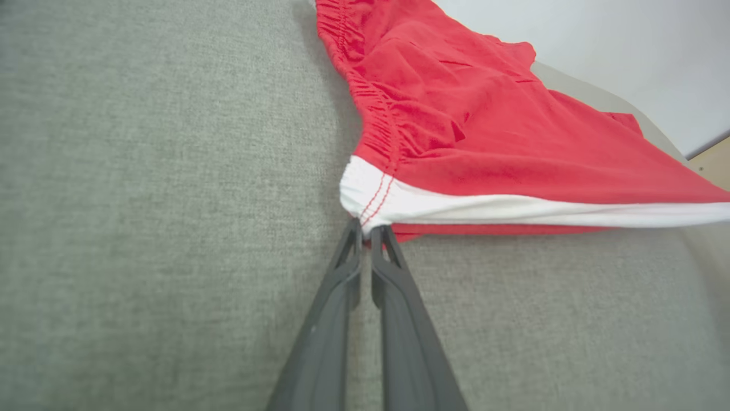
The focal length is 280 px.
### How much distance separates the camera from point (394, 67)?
15.0 cm

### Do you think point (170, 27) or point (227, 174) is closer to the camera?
point (227, 174)

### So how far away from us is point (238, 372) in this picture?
7.8 cm

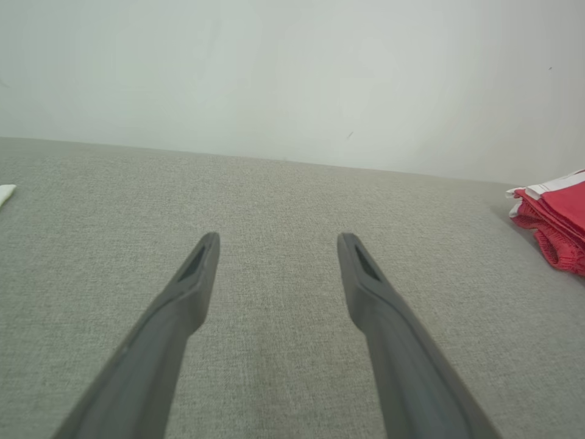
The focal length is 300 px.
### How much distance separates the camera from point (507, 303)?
24.4 cm

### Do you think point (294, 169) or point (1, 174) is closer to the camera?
point (1, 174)

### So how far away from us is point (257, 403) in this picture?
14.6 cm

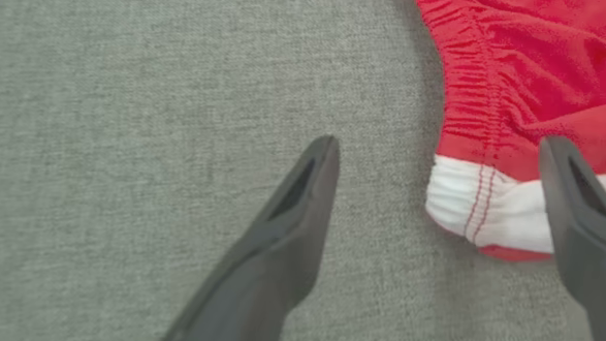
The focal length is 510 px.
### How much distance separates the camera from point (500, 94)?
12.7 cm

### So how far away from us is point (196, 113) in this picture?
15.9 cm

